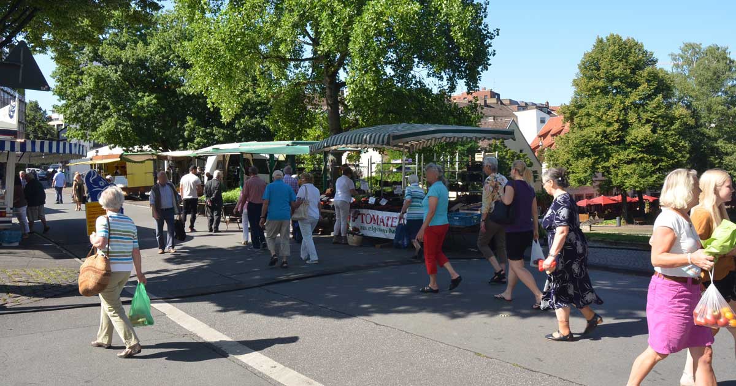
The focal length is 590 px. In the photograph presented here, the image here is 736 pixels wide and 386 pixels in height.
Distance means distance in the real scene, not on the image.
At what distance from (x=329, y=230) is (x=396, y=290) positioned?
750 centimetres

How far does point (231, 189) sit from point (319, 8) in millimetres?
14148

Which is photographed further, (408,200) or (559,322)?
(408,200)

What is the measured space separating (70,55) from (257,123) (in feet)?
67.5

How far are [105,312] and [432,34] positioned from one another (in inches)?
598

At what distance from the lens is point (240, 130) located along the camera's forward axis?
3497cm

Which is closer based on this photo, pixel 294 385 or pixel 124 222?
pixel 294 385

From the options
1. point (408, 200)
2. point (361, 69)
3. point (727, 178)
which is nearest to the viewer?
point (727, 178)

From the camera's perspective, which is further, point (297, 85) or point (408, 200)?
point (297, 85)

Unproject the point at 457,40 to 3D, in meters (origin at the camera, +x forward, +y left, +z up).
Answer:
(18.98, -2.88, 4.89)

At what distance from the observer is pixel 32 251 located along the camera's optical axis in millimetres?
12891

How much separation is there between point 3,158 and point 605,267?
13647mm

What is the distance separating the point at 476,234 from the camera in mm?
14328

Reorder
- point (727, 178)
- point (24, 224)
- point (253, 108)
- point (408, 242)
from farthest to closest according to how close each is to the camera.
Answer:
1. point (253, 108)
2. point (24, 224)
3. point (408, 242)
4. point (727, 178)

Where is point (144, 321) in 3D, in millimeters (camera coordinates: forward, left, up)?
(5723, 2160, -1248)

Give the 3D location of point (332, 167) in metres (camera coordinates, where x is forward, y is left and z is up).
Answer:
(19.98, 1.21, 0.86)

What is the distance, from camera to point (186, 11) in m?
21.8

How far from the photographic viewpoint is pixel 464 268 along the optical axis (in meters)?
10.3

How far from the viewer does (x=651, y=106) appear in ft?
154

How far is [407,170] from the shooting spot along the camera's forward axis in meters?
19.2

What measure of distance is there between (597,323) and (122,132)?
32910 millimetres

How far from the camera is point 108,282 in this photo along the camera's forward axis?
5.52 metres

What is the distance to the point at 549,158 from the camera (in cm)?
5259
